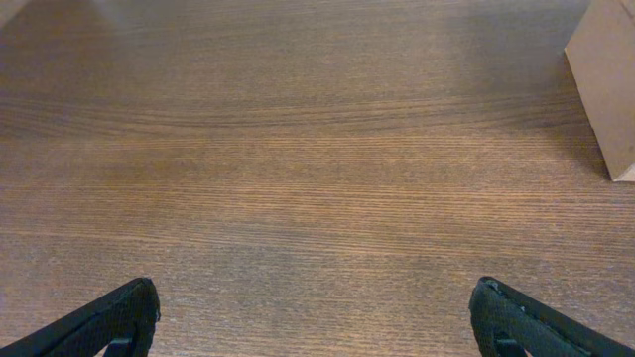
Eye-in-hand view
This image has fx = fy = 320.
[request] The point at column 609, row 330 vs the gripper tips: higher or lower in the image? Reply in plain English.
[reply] In the image, the point at column 609, row 330 appears lower than the gripper tips.
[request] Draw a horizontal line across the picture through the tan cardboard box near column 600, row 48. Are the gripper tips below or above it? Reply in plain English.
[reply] In the picture, the gripper tips are below the tan cardboard box near column 600, row 48.
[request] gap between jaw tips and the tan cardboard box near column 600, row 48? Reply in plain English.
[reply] The tan cardboard box near column 600, row 48 sits 0.261 m from the gripper's fingertips.
